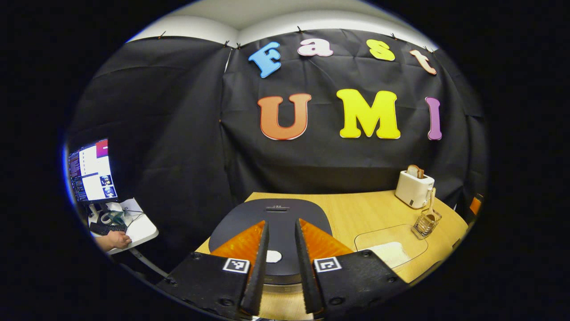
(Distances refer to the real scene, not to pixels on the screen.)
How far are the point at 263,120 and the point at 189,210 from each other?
77.4 cm

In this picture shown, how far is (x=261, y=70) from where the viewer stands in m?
0.743

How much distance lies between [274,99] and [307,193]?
656 millimetres

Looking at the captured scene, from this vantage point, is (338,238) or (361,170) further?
(361,170)

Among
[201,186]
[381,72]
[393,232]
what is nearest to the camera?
[393,232]

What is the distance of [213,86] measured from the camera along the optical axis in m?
0.748

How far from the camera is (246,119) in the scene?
2.612 feet

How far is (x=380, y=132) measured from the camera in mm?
577

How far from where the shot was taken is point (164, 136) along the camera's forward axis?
1.835 feet

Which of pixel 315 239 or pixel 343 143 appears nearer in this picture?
pixel 315 239

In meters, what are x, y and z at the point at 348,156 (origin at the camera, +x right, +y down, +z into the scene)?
(0.331, -0.032, 0.667)

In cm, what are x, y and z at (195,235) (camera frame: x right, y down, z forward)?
(-59.3, 55.6, 68.8)

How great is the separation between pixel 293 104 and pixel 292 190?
1.826 feet

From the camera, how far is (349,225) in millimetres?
431

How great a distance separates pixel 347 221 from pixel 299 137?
51.8 centimetres

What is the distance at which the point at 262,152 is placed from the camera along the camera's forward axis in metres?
0.790

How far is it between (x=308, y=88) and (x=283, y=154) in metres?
0.447

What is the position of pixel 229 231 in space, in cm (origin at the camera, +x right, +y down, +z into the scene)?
(-9.2, 13.4, 20.0)

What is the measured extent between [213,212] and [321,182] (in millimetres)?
734

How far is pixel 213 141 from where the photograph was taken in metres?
0.812

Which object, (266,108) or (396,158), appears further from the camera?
(266,108)

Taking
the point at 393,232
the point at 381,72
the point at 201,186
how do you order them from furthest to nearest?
the point at 201,186, the point at 381,72, the point at 393,232

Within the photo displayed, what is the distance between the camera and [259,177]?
0.867 metres
